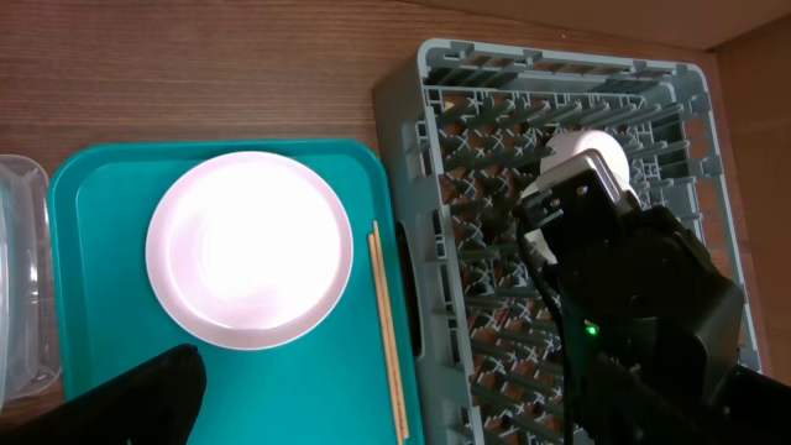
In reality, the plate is 7.4 inches wide.
